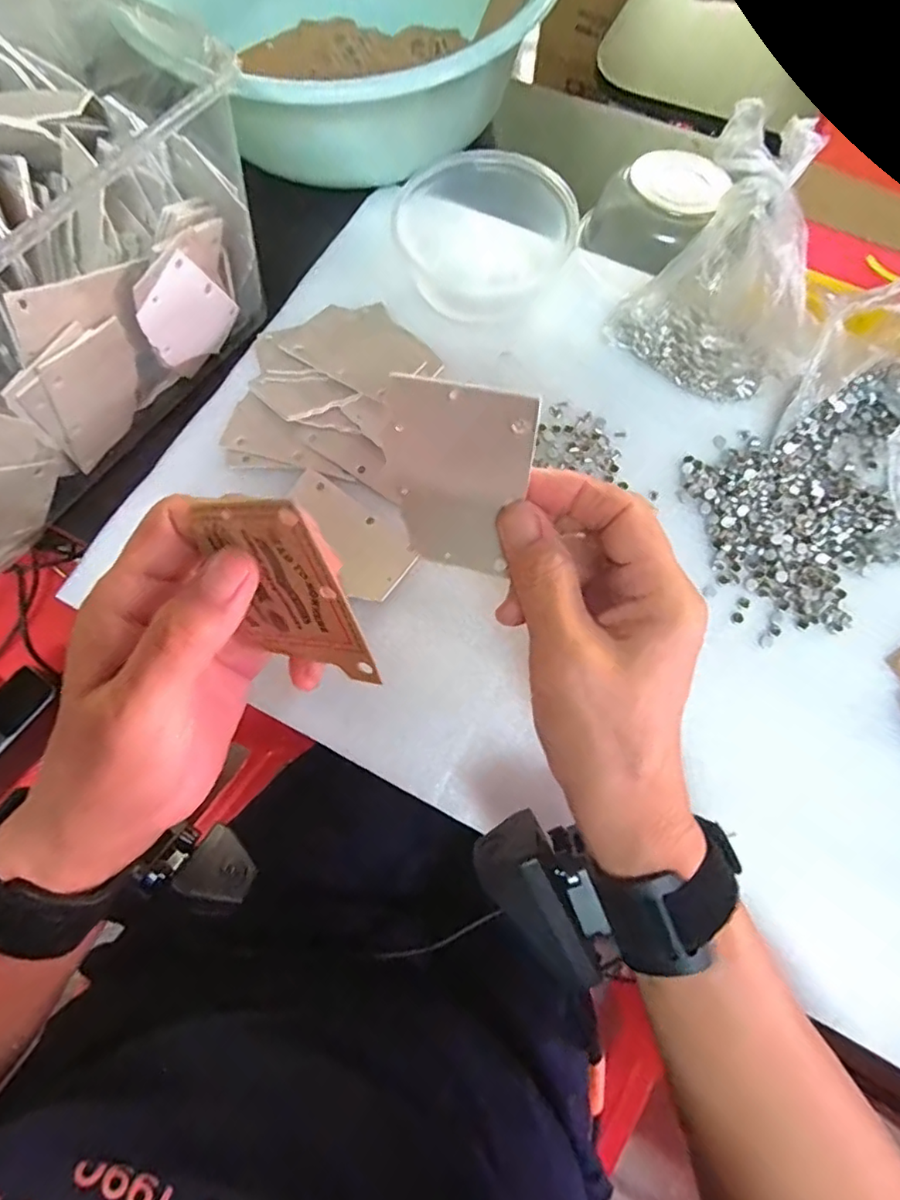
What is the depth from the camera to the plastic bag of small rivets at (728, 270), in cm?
32.9
